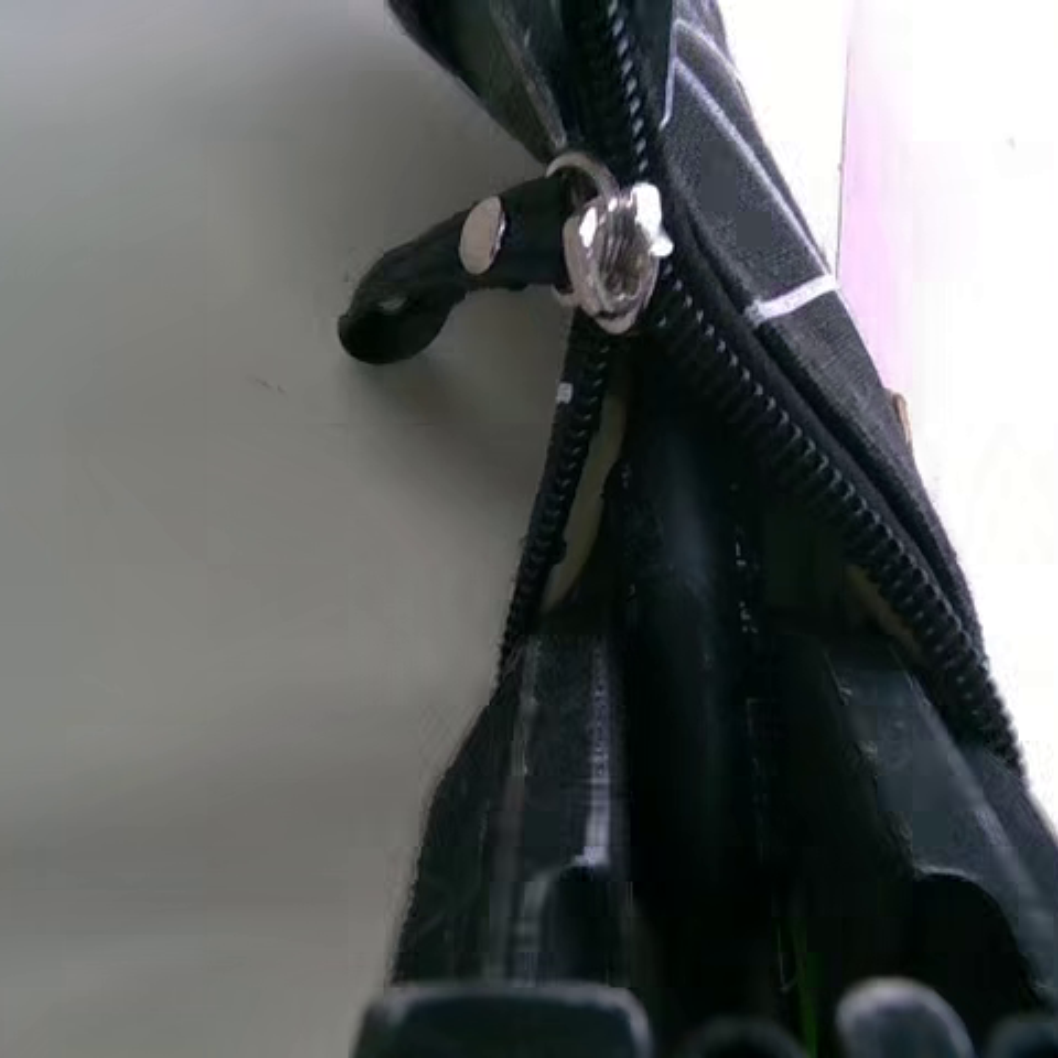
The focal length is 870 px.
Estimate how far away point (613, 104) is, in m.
0.07
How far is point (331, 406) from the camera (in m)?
0.13
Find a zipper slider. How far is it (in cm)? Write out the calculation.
Pixel: (618, 243)
Endpoints: (606, 167), (618, 334)
Size in pixels = √((618 − 606)² + (334 − 167)²) = 167 px
Real size ≈ 1.3 cm
Distance from the camera = focal length × real size / size in pixels = 870 × 1.3 / 167 = 6.8 cm
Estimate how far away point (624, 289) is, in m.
0.07
